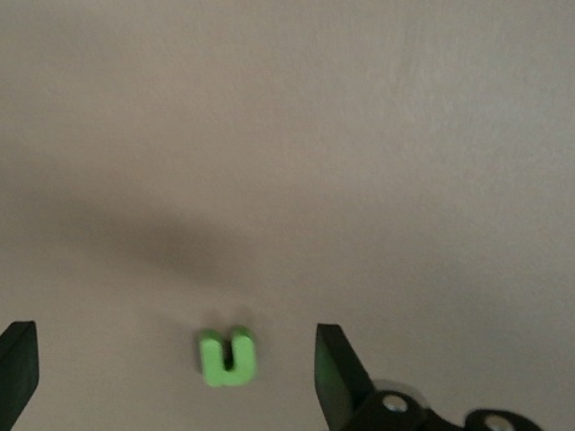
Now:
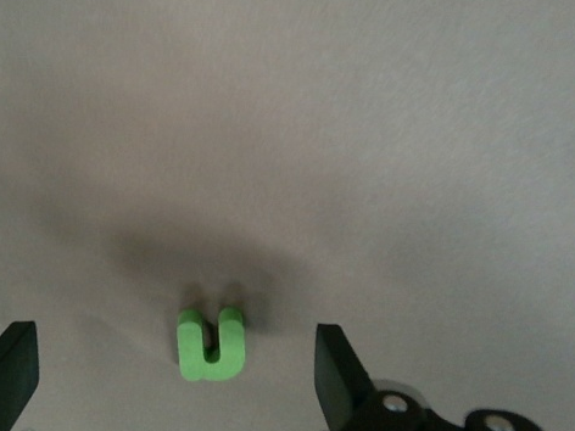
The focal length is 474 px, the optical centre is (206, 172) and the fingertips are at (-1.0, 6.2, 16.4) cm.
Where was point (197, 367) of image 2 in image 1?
[218, 374]
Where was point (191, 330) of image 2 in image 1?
[210, 344]
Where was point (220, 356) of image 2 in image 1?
[236, 365]
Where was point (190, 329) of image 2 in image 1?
[209, 344]
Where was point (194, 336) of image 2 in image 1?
[213, 349]
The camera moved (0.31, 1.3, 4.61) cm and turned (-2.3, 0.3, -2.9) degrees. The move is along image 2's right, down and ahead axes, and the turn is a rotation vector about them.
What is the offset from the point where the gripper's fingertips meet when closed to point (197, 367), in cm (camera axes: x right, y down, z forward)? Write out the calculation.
Same point in image 1: (218, 374)
Lens distortion: small, but the parallax is too slight for a reliable depth
Depth: about 16.3 cm
Right of the camera = (x - centre x) * depth / focal length = (197 - 206) * 16.3 / 474 = -0.3 cm
Down from the camera = (y - centre y) * depth / focal length = (367 - 172) * 16.3 / 474 = 6.7 cm
Offset = (right, down, depth) - fingertips = (-0.3, 6.7, 16.3) - (-1.0, 6.2, 16.4) = (0.7, 0.5, -0.1) cm
Between the fingers? yes
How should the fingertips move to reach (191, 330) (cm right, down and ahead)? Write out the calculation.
Same point in image 1: (210, 344)
Lens distortion: small
Without the rotation = (210, 344) rotated by (2.3, -0.3, 2.9) degrees = (199, 323)
Parallax in x = 199 - 191 = 8 px, too small to triangulate
Depth: about 16.0 cm
Right of the camera = (x - centre x) * depth / focal length = (191 - 206) * 16.0 / 474 = -0.5 cm
Down from the camera = (y - centre y) * depth / focal length = (330 - 172) * 16.0 / 474 = 5.3 cm
Offset = (right, down, depth) - fingertips = (-0.5, 5.3, 16.0) - (-1.0, 6.2, 16.4) = (0.5, -0.9, -0.4) cm
Between the fingers? yes
